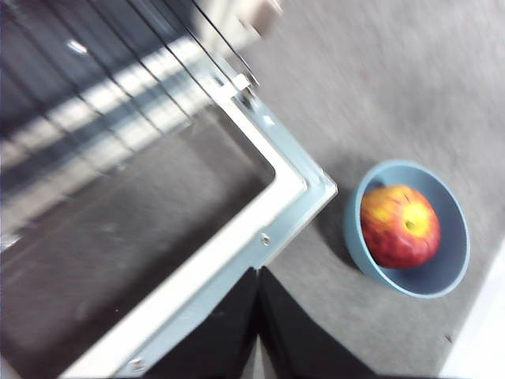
Prompt: Which way, and how far, should the hand shift sideways to be centered on the apple?
Response: 119 millimetres right

Prompt: What's the along-axis gap between the gripper tips and the apple?
Response: 169 millimetres

Prompt: Along the approach vector, what's the offset from the TCP to the bowl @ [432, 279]?
Response: 174 millimetres

Prompt: With respect to the gripper, is the bowl located on the left or on the right?
Response: right

